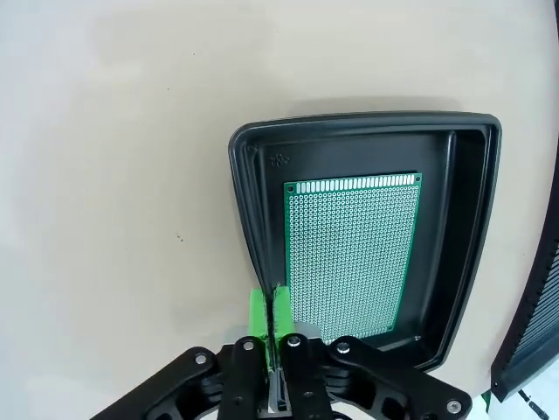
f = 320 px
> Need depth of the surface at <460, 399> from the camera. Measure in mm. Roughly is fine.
69
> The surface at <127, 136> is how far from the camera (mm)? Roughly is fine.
124
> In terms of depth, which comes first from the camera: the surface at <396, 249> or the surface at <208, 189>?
surface at <208, 189>
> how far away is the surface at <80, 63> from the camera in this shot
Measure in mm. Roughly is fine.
106
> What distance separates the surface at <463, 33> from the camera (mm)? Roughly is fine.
136
